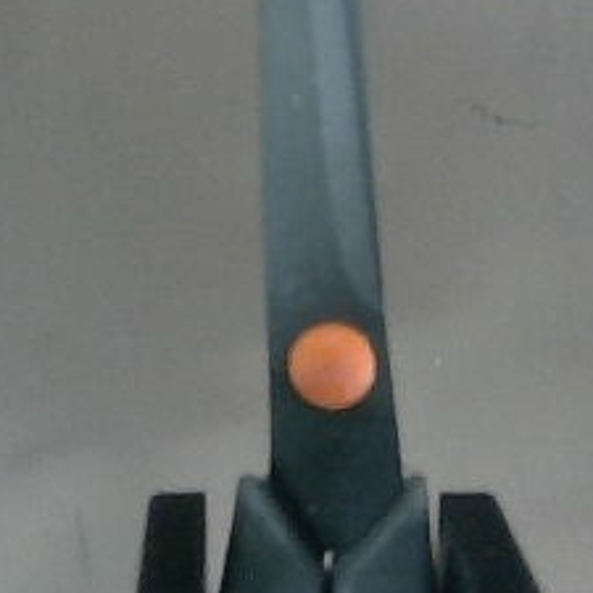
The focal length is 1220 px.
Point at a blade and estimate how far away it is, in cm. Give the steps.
Position in the image: (333, 457)
Endpoints: (263, 95), (363, 86)
Apparent size = √((363 − 263)² + (95 − 86)²) = 100 px
Actual size ≈ 1.2 cm
Depth = focal length × actual size ÷ apparent size = 1220 × 1.2 ÷ 100 = 14.6 cm
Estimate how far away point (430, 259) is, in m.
0.260
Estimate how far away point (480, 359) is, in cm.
26.4
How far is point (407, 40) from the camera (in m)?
0.252
